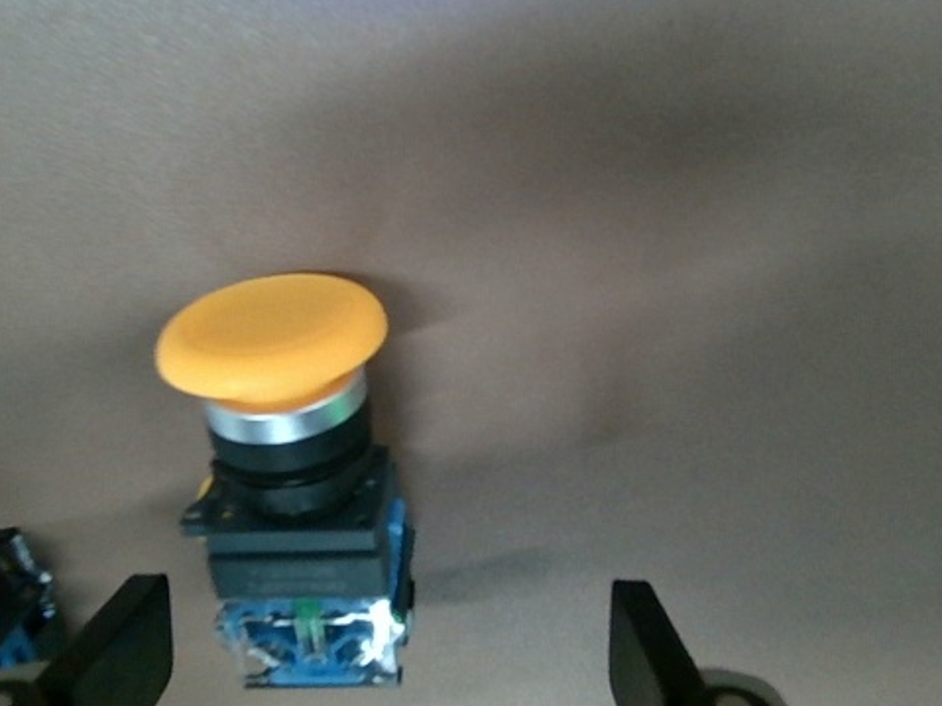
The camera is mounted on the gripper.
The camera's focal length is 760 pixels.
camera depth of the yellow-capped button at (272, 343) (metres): 0.12
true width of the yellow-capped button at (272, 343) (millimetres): 37
